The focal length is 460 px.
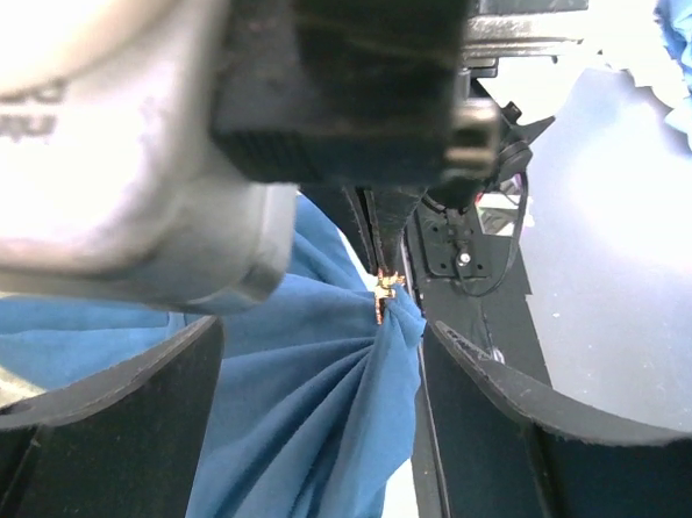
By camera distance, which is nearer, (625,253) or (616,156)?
(625,253)

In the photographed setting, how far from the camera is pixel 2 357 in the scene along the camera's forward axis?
29.7cm

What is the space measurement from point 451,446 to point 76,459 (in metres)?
0.083

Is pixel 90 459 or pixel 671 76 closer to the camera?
pixel 90 459

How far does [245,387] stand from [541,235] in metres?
0.397

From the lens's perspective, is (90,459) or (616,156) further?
(616,156)

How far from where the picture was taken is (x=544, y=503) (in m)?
0.061

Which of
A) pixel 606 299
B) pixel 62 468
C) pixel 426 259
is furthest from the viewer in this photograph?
pixel 606 299

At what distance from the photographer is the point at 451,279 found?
437 millimetres

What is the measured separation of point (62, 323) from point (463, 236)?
35.5 centimetres

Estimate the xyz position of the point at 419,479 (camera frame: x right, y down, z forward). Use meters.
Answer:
(0.057, 0.173, 0.353)

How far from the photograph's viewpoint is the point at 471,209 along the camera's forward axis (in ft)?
1.560

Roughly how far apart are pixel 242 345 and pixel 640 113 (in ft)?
2.287

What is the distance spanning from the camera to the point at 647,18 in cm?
67.3

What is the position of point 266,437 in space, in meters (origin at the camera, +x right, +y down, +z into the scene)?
(-0.034, 0.078, 0.196)

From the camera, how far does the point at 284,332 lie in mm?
225

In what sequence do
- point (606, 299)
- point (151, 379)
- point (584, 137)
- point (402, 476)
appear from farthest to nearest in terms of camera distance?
point (584, 137), point (606, 299), point (402, 476), point (151, 379)

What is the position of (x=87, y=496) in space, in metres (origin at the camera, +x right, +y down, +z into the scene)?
(-0.041, 0.038, 0.071)

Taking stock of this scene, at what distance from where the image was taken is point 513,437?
72 mm

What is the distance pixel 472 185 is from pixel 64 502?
41.9 centimetres

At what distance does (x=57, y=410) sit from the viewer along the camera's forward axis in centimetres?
6.8

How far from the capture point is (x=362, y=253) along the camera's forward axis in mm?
169

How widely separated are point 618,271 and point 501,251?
0.152 meters
